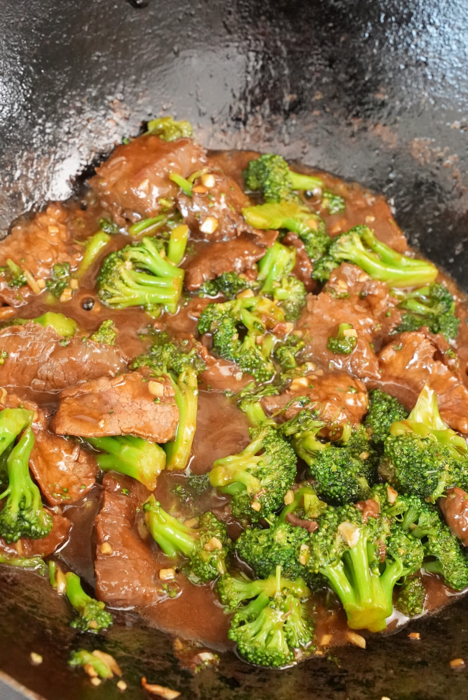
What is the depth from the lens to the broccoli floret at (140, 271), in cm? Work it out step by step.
Edge pixels: (98, 276), (184, 276)
Real size across the line of sight ≈ 4.9 cm
Apparent size = 184 - 98 = 86 px
Focal length ≈ 970 px
Depth = focal length * real size / apparent size = 970 * 4.9 / 86 = 55.3 cm
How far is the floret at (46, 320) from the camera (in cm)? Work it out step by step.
Edge pixels: (8, 322), (73, 334)
Real size across the line of sight ≈ 3.5 cm
Apparent size = sqrt((73 - 8)^2 + (334 - 322)^2) = 66 px
Depth = focal length * real size / apparent size = 970 * 3.5 / 66 = 51.4 cm
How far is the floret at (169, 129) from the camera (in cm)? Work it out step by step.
Edge pixels: (147, 129), (192, 129)
Real size across the line of sight ≈ 2.7 cm
Apparent size = 192 - 147 = 45 px
Depth = focal length * real size / apparent size = 970 * 2.7 / 45 = 58.2 cm
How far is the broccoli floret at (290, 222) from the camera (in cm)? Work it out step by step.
Edge pixels: (244, 208), (324, 253)
Real size across the line of sight ≈ 5.4 cm
Apparent size = sqrt((324 - 244)^2 + (253 - 208)^2) = 92 px
Depth = focal length * real size / apparent size = 970 * 5.4 / 92 = 56.9 cm
